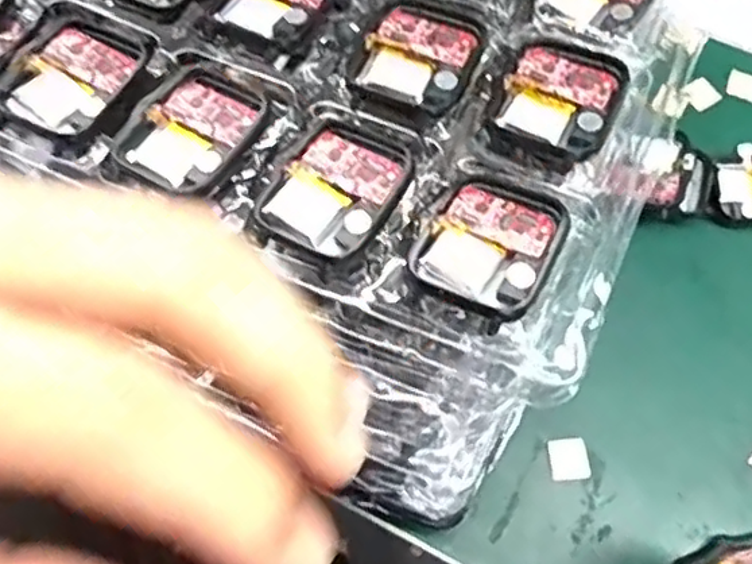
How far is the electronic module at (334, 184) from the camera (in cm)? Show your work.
Edge pixels: (371, 140), (299, 245)
Physical size ≈ 3.8 cm
Size in pixels = √((371 - 299)² + (245 - 140)²) = 127 px
Focal length ≈ 770 px
Distance = focal length · physical size / size in pixels = 770 · 3.8 / 127 = 23.0 cm
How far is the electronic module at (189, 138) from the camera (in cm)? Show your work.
Edge pixels: (225, 81), (157, 187)
Physical size ≈ 3.9 cm
Size in pixels = √((225 - 157)² + (187 - 81)²) = 126 px
Distance = focal length · physical size / size in pixels = 770 · 3.9 / 126 = 23.8 cm
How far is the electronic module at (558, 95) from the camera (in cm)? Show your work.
Edge pixels: (505, 80), (612, 117)
Physical size ≈ 3.5 cm
Size in pixels = √((612 - 505)² + (117 - 80)²) = 113 px
Distance = focal length · physical size / size in pixels = 770 · 3.5 / 113 = 23.8 cm
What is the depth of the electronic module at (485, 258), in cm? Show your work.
Edge pixels: (431, 219), (549, 274)
Physical size ≈ 3.7 cm
Size in pixels = √((549 - 431)² + (274 - 219)²) = 130 px
Distance = focal length · physical size / size in pixels = 770 · 3.7 / 130 = 21.9 cm
